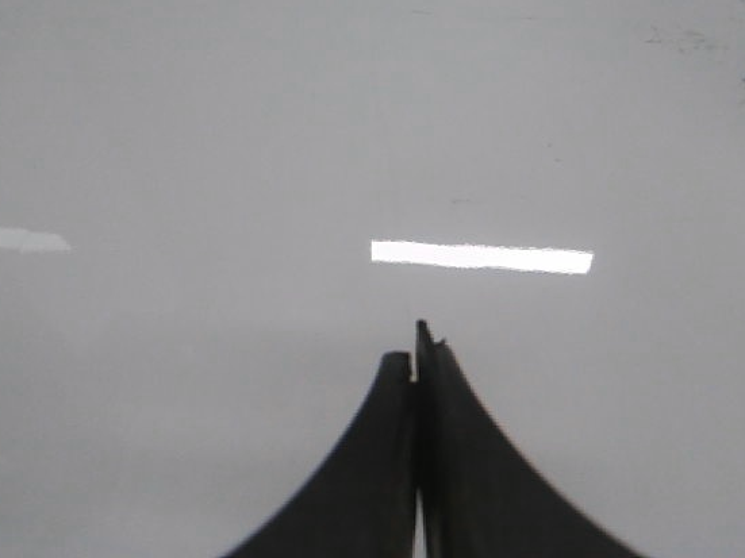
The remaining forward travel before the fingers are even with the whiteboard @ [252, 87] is 25.0cm.
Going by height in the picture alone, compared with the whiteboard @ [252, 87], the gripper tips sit lower.
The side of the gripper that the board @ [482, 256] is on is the right.
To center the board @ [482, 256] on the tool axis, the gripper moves 3.2cm to the right and 6.4cm down.
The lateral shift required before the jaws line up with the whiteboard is 8.6cm to the left.
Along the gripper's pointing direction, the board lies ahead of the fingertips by 20.8cm.
